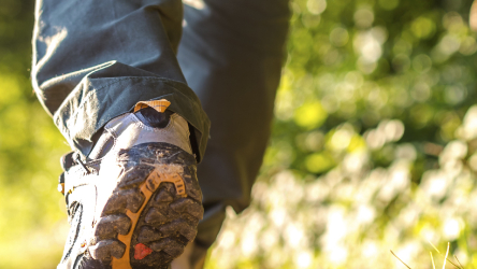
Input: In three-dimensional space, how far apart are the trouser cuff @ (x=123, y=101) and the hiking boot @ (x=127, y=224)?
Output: It's about 10.5 centimeters.
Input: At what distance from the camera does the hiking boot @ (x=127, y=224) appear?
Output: 77.3 centimeters from the camera.
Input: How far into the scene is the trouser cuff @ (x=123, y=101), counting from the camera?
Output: 77.9 centimeters from the camera.
